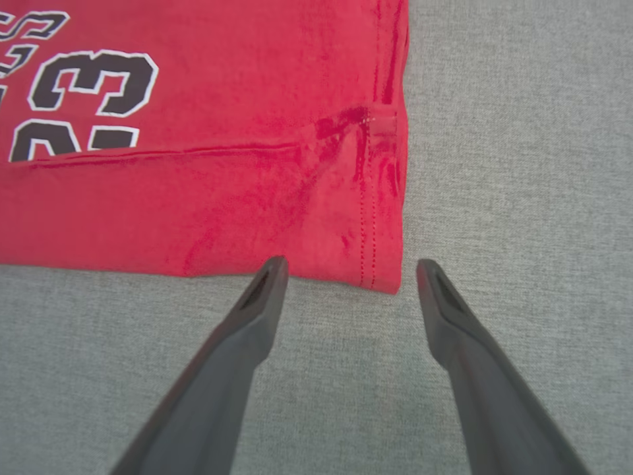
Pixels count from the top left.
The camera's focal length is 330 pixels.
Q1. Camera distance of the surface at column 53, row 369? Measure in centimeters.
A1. 17.0 centimeters

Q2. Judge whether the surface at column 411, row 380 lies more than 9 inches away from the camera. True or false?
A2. false

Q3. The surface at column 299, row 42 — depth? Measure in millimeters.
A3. 180 millimeters

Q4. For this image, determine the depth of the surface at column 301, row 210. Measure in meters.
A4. 0.152 meters

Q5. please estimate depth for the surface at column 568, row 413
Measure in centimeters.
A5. 13.2 centimeters

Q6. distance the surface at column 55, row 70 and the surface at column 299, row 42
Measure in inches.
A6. 6.0 inches

